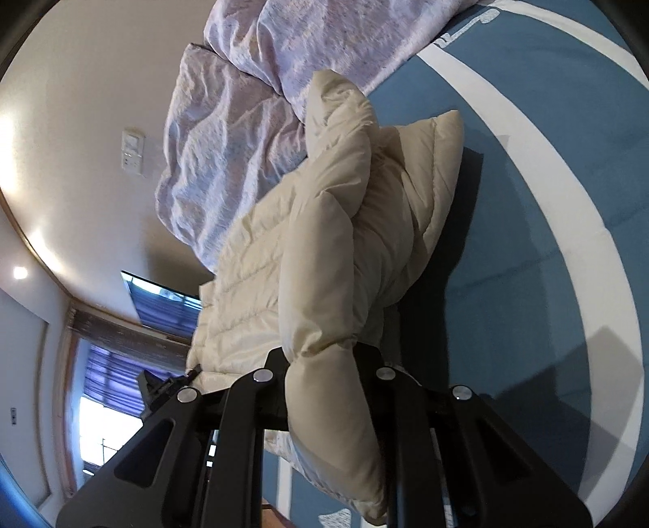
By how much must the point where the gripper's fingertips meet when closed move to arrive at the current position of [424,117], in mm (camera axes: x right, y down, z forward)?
(84, -160, 44)

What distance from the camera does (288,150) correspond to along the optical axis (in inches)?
16.42

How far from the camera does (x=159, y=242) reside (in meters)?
0.996

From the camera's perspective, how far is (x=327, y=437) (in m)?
0.056

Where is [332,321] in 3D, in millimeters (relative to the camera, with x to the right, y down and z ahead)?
(3, 18, 77)

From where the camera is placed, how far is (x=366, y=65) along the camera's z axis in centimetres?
26.1

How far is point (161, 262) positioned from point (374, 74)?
133.3 cm

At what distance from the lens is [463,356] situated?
0.303 feet

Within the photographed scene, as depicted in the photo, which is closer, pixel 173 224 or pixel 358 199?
pixel 358 199

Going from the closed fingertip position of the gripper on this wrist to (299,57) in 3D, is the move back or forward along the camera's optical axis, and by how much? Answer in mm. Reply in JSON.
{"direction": "forward", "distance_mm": 145}

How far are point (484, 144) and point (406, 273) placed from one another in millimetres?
94

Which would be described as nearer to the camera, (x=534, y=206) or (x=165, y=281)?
(x=534, y=206)

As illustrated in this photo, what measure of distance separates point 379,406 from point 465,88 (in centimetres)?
21.7

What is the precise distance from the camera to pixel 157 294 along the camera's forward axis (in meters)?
1.107

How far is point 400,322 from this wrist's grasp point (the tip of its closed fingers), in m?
0.042

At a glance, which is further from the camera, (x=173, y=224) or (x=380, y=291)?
(x=173, y=224)

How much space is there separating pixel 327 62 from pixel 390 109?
0.139m

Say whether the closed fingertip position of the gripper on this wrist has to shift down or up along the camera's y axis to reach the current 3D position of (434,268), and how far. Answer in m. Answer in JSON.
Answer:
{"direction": "up", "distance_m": 0.034}

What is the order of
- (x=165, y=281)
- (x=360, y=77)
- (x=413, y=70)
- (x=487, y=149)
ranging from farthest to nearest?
(x=165, y=281) → (x=360, y=77) → (x=413, y=70) → (x=487, y=149)

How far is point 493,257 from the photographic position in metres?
0.096

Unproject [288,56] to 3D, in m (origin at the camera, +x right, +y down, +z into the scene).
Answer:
(-0.053, -0.312, 0.278)

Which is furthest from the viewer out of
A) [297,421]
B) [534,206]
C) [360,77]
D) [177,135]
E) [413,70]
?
[177,135]

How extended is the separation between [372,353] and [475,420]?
47 millimetres

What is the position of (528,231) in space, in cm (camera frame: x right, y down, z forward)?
(9.0, -1.4, 8.3)

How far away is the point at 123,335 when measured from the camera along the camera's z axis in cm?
251.7

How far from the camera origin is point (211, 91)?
37.0 cm
